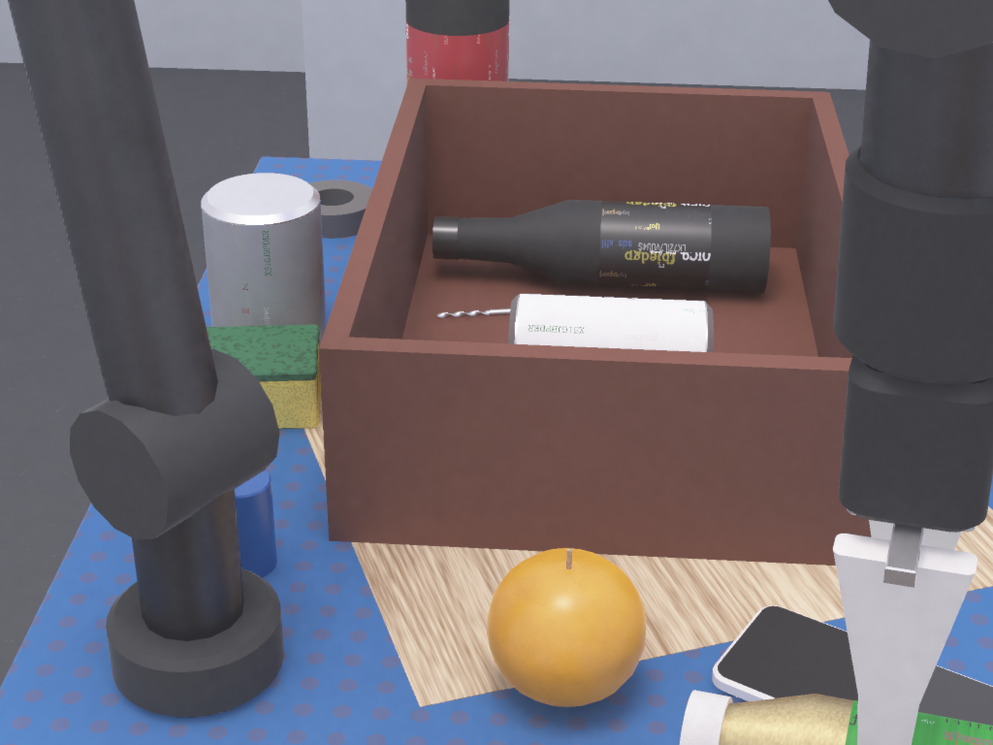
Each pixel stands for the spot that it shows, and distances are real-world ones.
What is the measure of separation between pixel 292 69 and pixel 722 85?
1139mm

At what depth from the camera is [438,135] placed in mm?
1171

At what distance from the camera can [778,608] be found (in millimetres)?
820

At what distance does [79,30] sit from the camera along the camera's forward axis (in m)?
0.628

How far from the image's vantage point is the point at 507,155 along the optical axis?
46.29 inches

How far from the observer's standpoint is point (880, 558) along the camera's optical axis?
46.5 centimetres

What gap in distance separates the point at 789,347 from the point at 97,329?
0.525 meters

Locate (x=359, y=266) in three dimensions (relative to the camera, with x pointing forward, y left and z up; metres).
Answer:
(0.901, 0.076, 0.059)

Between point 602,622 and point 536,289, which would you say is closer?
point 602,622

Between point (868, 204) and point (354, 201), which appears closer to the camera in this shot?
point (868, 204)

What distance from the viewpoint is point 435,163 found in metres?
1.183

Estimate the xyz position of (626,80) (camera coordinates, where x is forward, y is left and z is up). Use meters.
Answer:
(4.255, -0.343, 0.767)

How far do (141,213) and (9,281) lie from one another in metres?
2.696

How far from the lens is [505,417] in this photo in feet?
2.732

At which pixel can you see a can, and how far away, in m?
[265,251], 0.990 m

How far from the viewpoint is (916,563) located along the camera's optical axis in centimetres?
45.3

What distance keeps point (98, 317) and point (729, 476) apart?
13.36 inches
